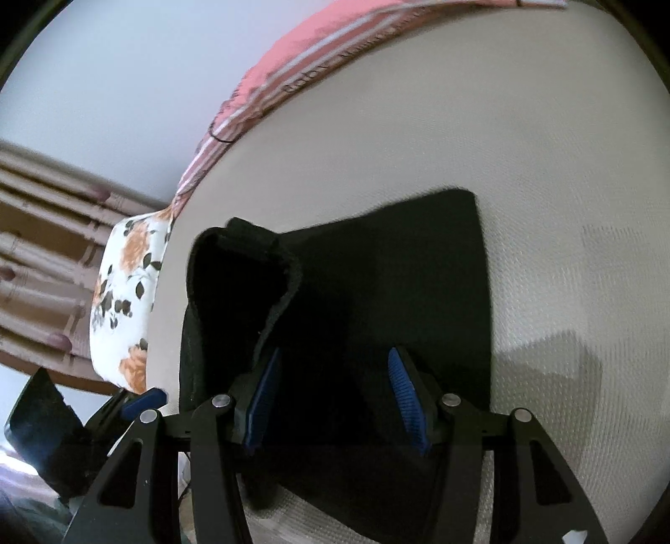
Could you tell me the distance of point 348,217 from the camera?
19.3 centimetres

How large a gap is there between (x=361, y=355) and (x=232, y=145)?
1.695 feet

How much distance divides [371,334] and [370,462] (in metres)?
0.077

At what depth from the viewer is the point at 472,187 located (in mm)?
132

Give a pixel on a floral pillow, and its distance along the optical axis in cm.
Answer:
(125, 293), 62.8 cm

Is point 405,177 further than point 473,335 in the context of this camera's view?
Yes

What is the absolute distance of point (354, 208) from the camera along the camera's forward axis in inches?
7.53

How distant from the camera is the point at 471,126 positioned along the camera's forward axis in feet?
0.454

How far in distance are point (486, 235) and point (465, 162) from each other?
55 millimetres

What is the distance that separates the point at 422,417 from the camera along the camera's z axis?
69 millimetres

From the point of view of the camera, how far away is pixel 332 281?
17.1cm

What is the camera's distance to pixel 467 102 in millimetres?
143

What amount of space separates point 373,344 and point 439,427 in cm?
7.7

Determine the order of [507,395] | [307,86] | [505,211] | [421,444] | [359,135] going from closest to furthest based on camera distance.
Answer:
[421,444] → [507,395] → [505,211] → [359,135] → [307,86]

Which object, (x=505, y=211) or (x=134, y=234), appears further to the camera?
(x=134, y=234)

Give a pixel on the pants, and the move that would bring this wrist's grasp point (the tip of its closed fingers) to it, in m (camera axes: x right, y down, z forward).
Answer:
(398, 293), offset (0.035, -0.032, 0.010)

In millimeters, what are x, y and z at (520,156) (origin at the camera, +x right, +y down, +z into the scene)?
(114, -78, 113)

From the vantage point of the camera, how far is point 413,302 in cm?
13.3

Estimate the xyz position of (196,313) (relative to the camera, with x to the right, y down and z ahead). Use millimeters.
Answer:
(-62, 13, 106)
